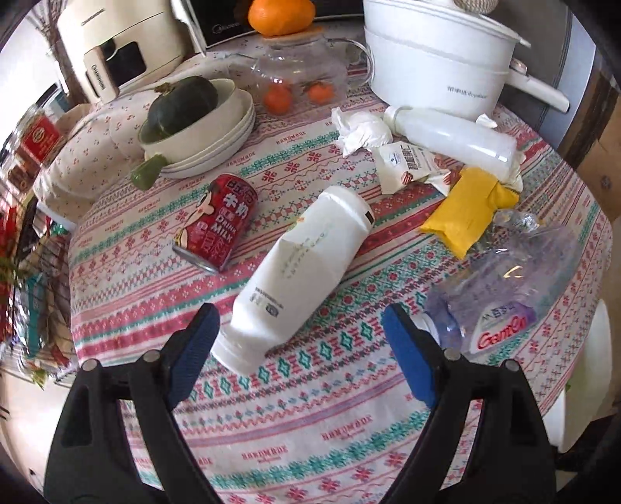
Question: Depth estimate for the smooth white plastic bottle located at <307, 252>, please. (Unit: inches) Number only.
Answer: 6.7

